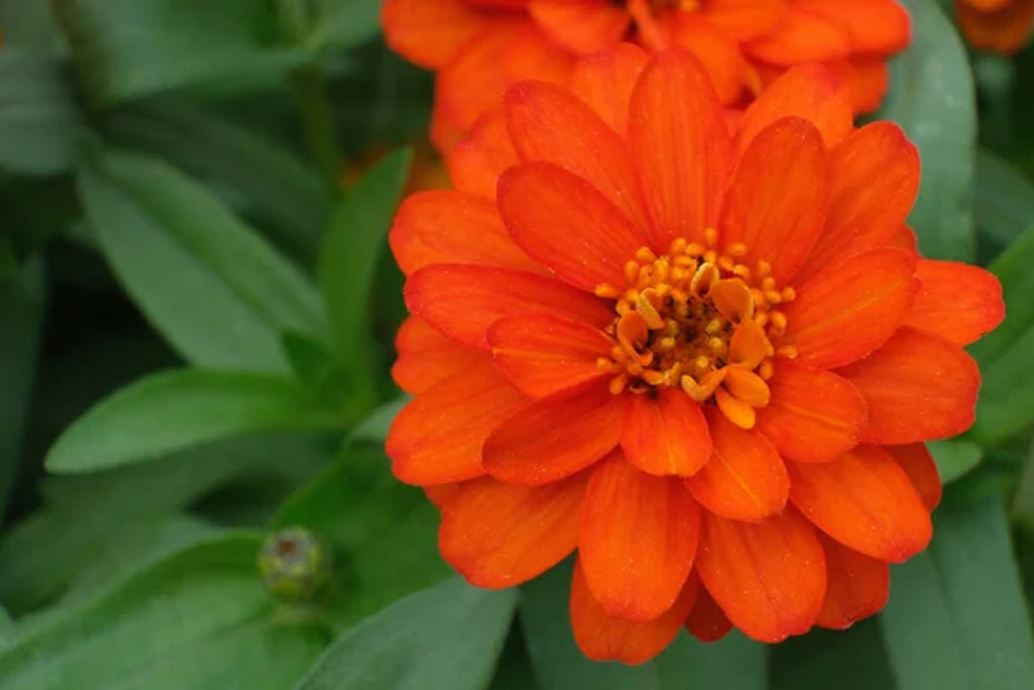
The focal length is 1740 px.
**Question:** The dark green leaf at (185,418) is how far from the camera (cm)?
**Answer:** 21.0 centimetres

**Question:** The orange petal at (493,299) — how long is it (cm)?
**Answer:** 2.0 centimetres

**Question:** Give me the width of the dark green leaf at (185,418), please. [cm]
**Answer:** 0.9 centimetres

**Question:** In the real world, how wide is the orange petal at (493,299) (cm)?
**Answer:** 0.8 centimetres

